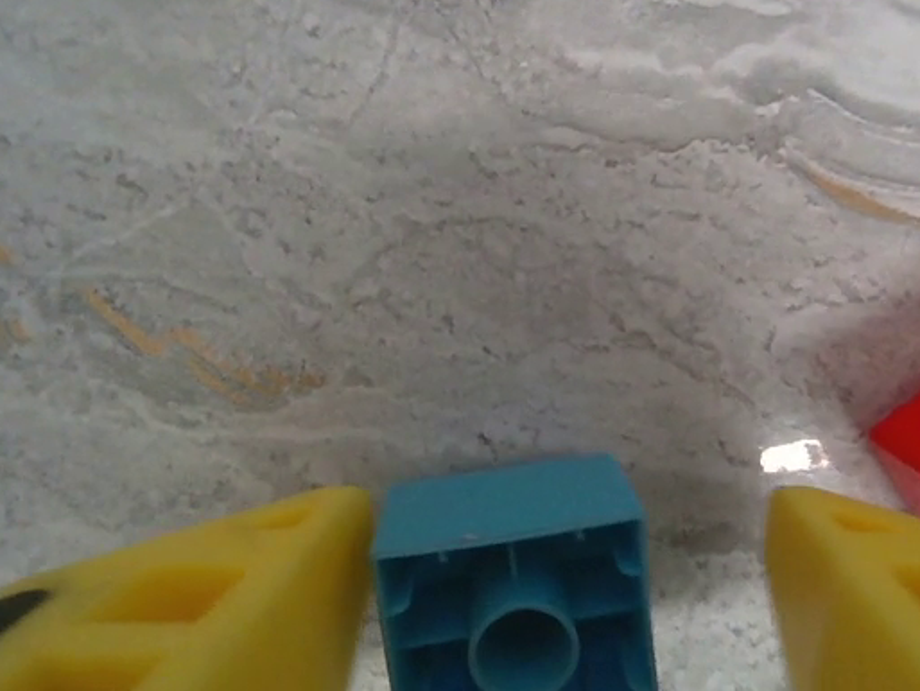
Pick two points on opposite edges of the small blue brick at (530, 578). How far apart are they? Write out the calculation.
Real size ≈ 3.1 cm
Opposite edges: (377, 589), (645, 570)
Size in pixels = √((645 - 377)² + (589 - 570)²) = 269 px
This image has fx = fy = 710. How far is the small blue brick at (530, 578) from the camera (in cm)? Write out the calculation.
Depth = focal length × real size / size in pixels = 710 × 3.1 / 269 = 8.2 cm
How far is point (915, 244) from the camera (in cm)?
10.7
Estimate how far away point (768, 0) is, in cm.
10.0
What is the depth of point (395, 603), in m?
0.079
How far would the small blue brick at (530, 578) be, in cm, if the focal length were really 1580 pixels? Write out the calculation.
Depth = focal length × real size / size in pixels = 1580 × 3.1 / 269 = 18.2 cm
